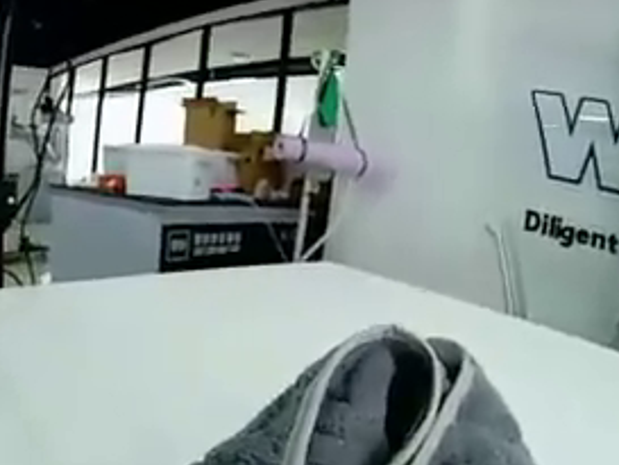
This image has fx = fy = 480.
Seen from the camera, point column 266, row 3 lies at a depth of 3.4 meters.
Relative to the camera, point column 583, row 191 sits at a depth of 2.0 meters.
The depth of point column 420, row 203 is 2.3 meters.
Point column 103, row 416 sits 0.3 meters from the camera.
Point column 393, row 114 sits 2.4 meters from the camera.
Seen from the camera, point column 282, row 255 lies at a depth of 2.5 meters.
